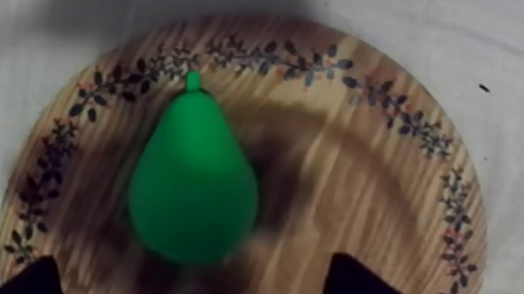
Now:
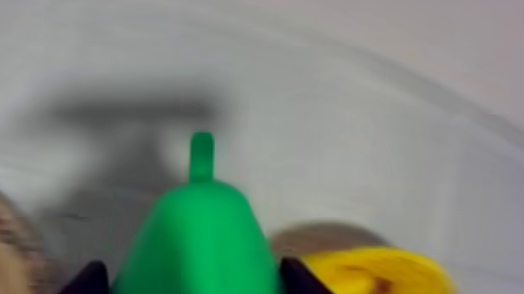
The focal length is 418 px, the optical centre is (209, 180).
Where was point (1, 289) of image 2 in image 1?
[398, 218]
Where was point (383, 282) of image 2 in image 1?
out of view
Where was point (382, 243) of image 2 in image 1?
out of view
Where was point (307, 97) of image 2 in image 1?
out of view
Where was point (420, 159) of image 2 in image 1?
out of view
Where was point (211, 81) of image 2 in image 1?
out of view
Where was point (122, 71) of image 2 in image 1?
out of view
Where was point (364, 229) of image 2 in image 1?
out of view
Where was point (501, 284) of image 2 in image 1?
out of view
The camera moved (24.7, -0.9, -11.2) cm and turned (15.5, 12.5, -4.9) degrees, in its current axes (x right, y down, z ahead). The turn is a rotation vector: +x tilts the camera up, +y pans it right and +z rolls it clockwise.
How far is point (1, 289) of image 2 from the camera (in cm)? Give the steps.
Same point in image 1: (398, 218)
Lens distortion: too large to triangulate
Depth ≈ 34.0 cm
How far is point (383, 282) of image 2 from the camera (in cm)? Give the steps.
Same point in image 1: out of view, so can't triangulate
Depth ≈ 37.9 cm
